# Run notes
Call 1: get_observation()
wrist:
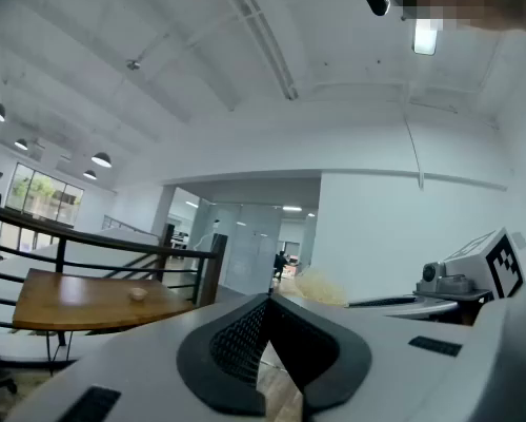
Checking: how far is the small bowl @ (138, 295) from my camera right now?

about 77 cm

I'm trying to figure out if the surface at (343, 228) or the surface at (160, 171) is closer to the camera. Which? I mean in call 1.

the surface at (343, 228)

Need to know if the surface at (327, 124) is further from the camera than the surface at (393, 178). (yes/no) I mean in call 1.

yes

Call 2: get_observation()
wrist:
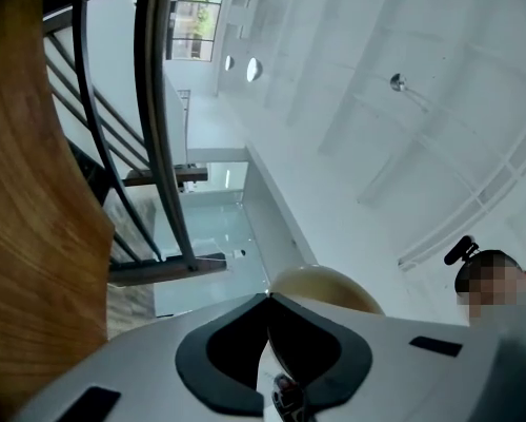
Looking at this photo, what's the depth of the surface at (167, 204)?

about 65 cm

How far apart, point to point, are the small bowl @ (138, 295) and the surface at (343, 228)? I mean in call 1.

about 174 cm

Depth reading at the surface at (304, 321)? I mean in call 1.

about 7 cm

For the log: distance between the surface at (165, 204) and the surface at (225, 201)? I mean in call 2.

about 370 cm

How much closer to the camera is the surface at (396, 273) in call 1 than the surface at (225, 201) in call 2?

319 cm

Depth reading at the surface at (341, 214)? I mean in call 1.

about 148 cm

